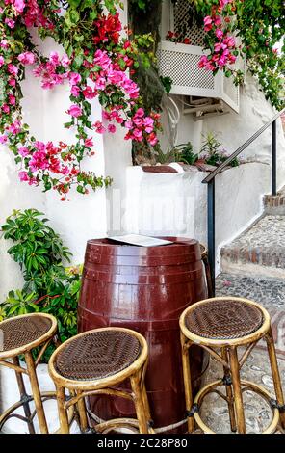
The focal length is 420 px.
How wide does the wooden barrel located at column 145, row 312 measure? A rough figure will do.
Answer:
Around 2 ft.
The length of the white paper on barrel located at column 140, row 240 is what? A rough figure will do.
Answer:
Around 1 ft.
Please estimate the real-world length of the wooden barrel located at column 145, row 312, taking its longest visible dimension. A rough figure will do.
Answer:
Around 3 ft.
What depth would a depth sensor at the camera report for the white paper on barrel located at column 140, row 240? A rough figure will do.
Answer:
Around 7 ft.
